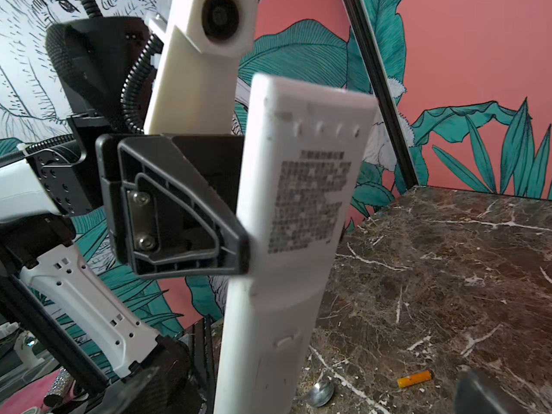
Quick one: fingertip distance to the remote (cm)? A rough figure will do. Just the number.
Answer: 4
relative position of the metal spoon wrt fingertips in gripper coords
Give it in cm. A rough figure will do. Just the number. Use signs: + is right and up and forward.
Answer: [+2, -31, +21]
